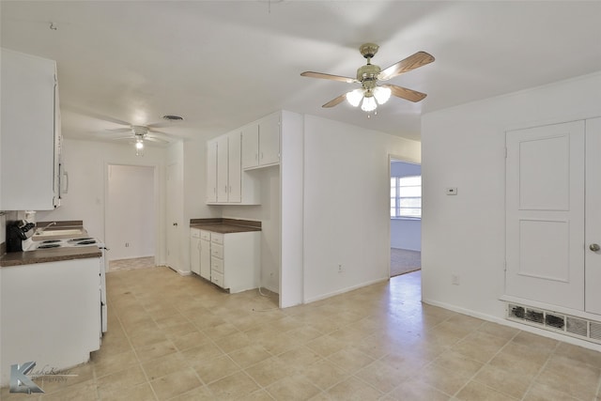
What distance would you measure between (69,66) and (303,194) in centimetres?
261

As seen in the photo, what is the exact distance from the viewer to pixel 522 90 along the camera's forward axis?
299cm

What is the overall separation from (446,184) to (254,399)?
3.08m

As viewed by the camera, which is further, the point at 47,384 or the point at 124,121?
the point at 124,121

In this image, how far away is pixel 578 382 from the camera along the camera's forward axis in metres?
2.14

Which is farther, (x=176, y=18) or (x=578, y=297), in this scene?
(x=578, y=297)

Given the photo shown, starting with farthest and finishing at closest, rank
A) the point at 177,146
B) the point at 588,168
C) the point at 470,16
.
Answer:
the point at 177,146
the point at 588,168
the point at 470,16

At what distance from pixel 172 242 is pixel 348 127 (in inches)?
155

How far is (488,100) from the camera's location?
10.6ft

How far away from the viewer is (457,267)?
351 centimetres

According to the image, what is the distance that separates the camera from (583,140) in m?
2.67

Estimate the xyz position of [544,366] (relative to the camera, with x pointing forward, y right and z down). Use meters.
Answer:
(2.35, 1.94, 1.32)

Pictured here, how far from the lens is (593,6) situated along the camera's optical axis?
5.57 feet

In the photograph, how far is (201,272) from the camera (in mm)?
4824

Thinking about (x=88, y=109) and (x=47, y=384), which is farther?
(x=88, y=109)

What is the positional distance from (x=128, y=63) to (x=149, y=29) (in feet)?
1.97

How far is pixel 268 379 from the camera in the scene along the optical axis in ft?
7.17

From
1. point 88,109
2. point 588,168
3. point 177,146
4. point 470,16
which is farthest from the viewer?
point 177,146

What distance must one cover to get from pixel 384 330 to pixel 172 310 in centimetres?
247

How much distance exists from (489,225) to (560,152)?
3.09 feet

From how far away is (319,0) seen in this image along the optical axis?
1.65 m

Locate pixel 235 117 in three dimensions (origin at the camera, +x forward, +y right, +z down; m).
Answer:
(3.96, -0.87, -1.11)

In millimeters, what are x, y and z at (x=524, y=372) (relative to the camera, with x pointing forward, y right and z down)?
(2268, 1720, 1320)
